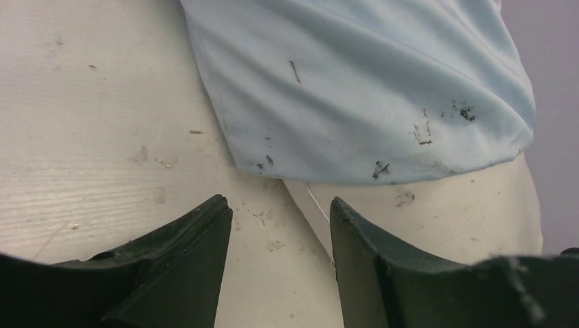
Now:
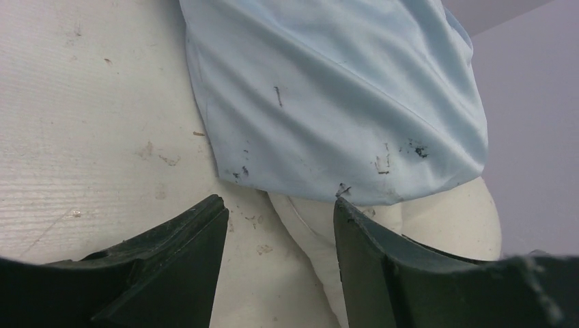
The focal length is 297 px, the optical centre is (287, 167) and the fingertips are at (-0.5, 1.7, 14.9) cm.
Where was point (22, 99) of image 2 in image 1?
[8, 117]
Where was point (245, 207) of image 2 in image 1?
[252, 203]
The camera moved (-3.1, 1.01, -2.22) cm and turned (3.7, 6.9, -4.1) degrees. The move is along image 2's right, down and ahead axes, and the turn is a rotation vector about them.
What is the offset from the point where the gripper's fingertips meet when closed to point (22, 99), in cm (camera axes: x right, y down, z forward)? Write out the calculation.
Match in image 1: (8, 117)
Lens distortion: small
Without the rotation = (8, 117) rotated by (-3.7, -6.9, 4.1) degrees = (-60, 108)
Disparity in x = -60 − 22 = -82 px
Pixels from centre = -60 − 287 = -347 px
Depth = (focal length × move right − pixels from centre × move ahead) / disparity = (297 × (-3.1) − (-347) × (-2.22)) / (-82) = (-920.7 − 770.34) / (-82) = -1691.04 / (-82) = 20.6 cm
Right of the camera ≈ -18.8 cm
Down from the camera ≈ -4.8 cm
Offset = (right, down, depth) − fingertips = (-18.8, -4.8, 20.6) − (-0.5, 1.7, 14.9) = (-18.3, -6.5, 5.7) cm
Between the fingers? no
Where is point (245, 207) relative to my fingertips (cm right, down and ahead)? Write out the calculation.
Match in image 1: (252, 203)
Lens distortion: small
Without the rotation = (252, 203) rotated by (-3.7, -6.9, 4.1) degrees = (211, 220)
Disparity in x = 211 − 245 = -34 px
Pixels from centre = 211 − 287 = -76 px
Depth = (focal length × move right − pixels from centre × move ahead) / disparity = (297 × (-3.1) − (-76) × (-2.22)) / (-34) = (-920.7 − 168.72) / (-34) = -1089.42 / (-34) = 32.0 cm
Right of the camera = (x − centre x) × depth / focal length = (245 − 287) × 32.0 / 297 = -4.5 cm
Down from the camera = (y − centre y) × depth / focal length = (207 − 167) × 32.0 / 297 = 4.3 cm
Offset = (right, down, depth) − fingertips = (-4.5, 4.3, 32.0) − (-0.5, 1.7, 14.9) = (-4.0, 2.6, 17.1) cm
Between the fingers? no
